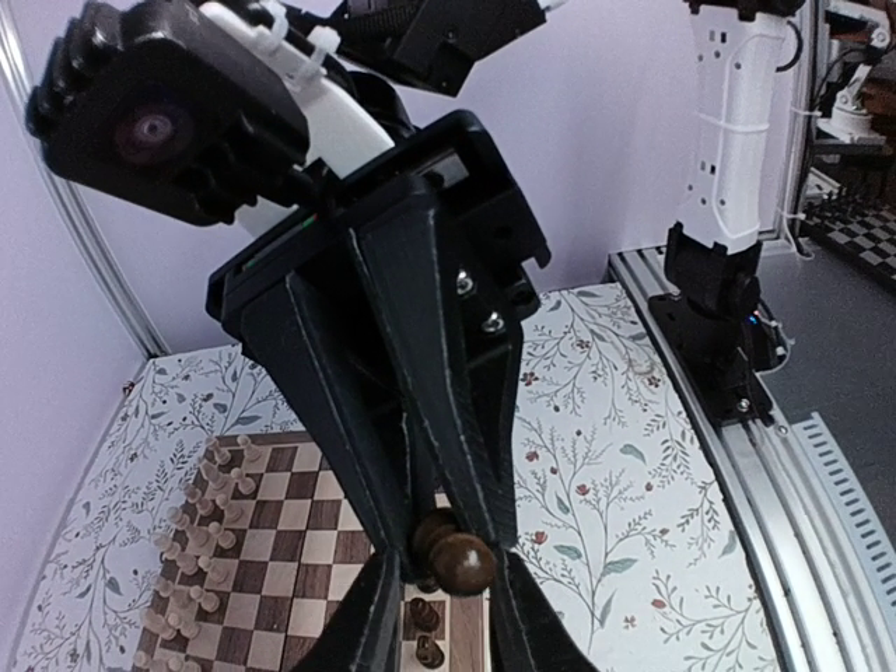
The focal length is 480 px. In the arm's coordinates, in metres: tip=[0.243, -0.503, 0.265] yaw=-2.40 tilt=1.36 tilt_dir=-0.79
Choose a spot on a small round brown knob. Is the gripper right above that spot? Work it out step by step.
Small round brown knob: at (462, 560)
Spot straight below the gripper: (445, 571)
Error right in the image: about 0.006 m
Error up in the image: about -0.004 m
Image right, in the arm's axes = (cos(yaw), sin(yaw)) = (cos(-2.40), sin(-2.40)) = (-0.737, -0.675)
Image up, in the arm's axes = (-sin(yaw), cos(yaw)) = (0.675, -0.737)
Move = error right * image right + error up * image up = 0.006 * (-0.737, -0.675) + (-0.004) * (0.675, -0.737) = (-0.007, -0.001) m
Goal = tip + move = (0.243, -0.503) + (-0.007, -0.001) = (0.236, -0.504) m
Length of the move = sqrt((-0.007)^2 + (-0.001)^2) = 0.007 m
Lined up (within 0.02 m)? 0.007 < 0.02, so yes
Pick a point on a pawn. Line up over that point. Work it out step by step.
Pawn: at (244, 483)
Spot straight below the gripper: (445, 571)
Error right in the image: about -0.229 m
Error up in the image: about 0.187 m
Image right, in the arm's axes = (cos(yaw), sin(yaw)) = (cos(-2.40), sin(-2.40)) = (-0.737, -0.675)
Image up, in the arm's axes = (-sin(yaw), cos(yaw)) = (0.675, -0.737)
Move = error right * image right + error up * image up = -0.229 * (-0.737, -0.675) + 0.187 * (0.675, -0.737) = (0.295, 0.017) m
Goal = tip + move = (0.243, -0.503) + (0.295, 0.017) = (0.538, -0.486) m
Length of the move = sqrt(0.295^2 + 0.017^2) = 0.295 m
Lined up before moving (within 0.02 m)? 0.295 >= 0.02, so no
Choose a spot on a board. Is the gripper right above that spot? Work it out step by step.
Board: at (294, 563)
Spot straight below the gripper: (445, 571)
Error right in the image: about -0.164 m
Error up in the image: about 0.111 m
Image right, in the arm's axes = (cos(yaw), sin(yaw)) = (cos(-2.40), sin(-2.40)) = (-0.737, -0.675)
Image up, in the arm's axes = (-sin(yaw), cos(yaw)) = (0.675, -0.737)
Move = error right * image right + error up * image up = -0.164 * (-0.737, -0.675) + 0.111 * (0.675, -0.737) = (0.196, 0.029) m
Goal = tip + move = (0.243, -0.503) + (0.196, 0.029) = (0.439, -0.474) m
Length of the move = sqrt(0.196^2 + 0.029^2) = 0.198 m
Lined up (within 0.02 m)? 0.198 >= 0.02, so no
